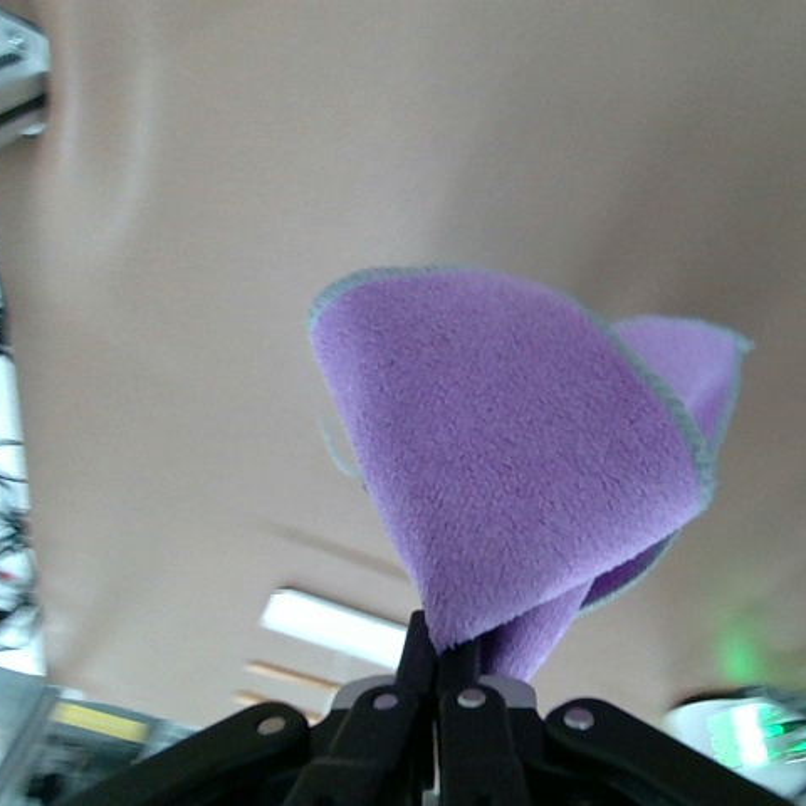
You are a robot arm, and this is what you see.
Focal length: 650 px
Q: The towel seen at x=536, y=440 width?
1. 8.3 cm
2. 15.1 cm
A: 1
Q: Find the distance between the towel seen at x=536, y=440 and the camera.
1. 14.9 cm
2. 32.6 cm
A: 1
